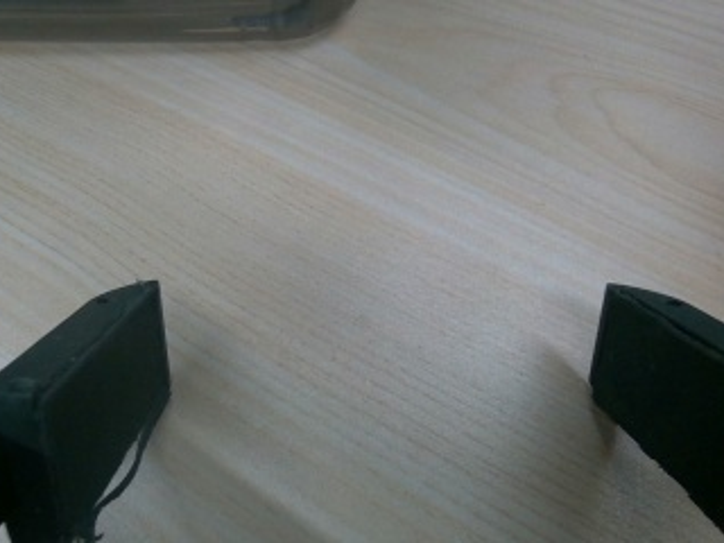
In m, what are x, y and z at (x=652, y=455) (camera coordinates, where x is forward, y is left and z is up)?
(0.078, -0.045, -0.029)

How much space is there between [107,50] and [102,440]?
12.7 cm

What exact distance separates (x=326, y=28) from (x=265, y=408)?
0.118 m

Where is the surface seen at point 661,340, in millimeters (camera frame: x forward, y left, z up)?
(75, -45, -10)

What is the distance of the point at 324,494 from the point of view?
9.0 cm

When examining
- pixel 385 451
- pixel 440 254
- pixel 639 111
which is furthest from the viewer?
pixel 639 111

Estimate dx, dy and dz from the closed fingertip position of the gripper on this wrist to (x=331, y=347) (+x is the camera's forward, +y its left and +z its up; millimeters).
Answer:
(-9, 9, -10)

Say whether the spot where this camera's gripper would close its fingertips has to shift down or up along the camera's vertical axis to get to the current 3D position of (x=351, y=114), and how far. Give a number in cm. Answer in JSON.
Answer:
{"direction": "up", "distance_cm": 5.0}

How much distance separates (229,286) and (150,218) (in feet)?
0.091

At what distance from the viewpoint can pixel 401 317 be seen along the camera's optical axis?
0.108m

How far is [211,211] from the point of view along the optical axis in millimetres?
118

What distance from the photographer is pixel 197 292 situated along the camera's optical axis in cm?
10.8

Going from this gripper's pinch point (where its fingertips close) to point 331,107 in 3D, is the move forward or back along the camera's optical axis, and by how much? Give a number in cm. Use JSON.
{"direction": "forward", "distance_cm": 2.5}

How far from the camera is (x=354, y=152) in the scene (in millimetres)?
130

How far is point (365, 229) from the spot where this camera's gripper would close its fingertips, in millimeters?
18

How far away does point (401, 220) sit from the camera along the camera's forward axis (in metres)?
0.121

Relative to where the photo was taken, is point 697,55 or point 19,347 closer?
point 19,347

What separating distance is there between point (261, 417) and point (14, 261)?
0.226 ft

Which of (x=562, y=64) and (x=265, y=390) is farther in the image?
(x=562, y=64)

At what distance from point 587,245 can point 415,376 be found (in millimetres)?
54

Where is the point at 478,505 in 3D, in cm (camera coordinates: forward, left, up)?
(9.1, -2.1, -4.3)

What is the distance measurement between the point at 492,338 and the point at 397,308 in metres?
0.021

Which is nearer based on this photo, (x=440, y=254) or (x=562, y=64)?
(x=440, y=254)

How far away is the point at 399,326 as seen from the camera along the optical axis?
10.7 cm

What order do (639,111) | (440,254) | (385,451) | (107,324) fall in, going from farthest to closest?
(639,111)
(440,254)
(385,451)
(107,324)

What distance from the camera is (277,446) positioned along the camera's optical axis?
9.4 cm

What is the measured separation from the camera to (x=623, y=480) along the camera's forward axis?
0.313 feet
